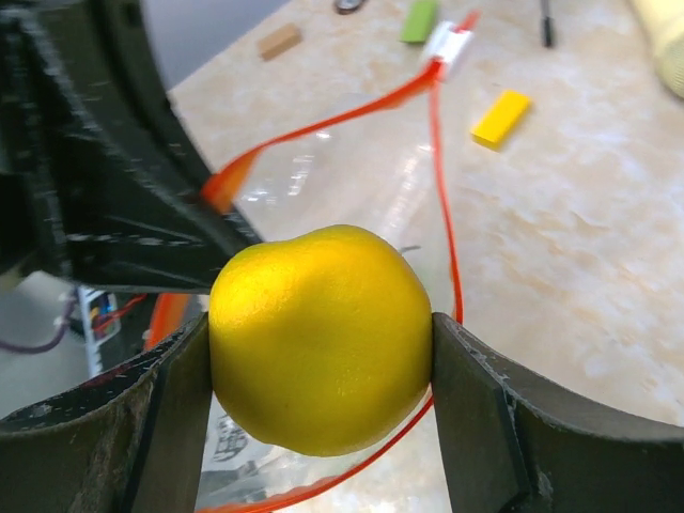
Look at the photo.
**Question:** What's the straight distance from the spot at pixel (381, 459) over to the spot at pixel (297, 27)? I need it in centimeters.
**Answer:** 48.7

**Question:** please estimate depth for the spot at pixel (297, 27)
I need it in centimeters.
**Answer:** 55.7

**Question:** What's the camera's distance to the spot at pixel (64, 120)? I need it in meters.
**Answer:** 0.145

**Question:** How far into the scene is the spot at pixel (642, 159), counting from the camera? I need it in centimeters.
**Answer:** 34.0

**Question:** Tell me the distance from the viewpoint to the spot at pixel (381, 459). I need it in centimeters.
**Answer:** 32.3

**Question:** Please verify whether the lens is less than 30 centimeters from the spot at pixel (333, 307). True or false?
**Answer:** True

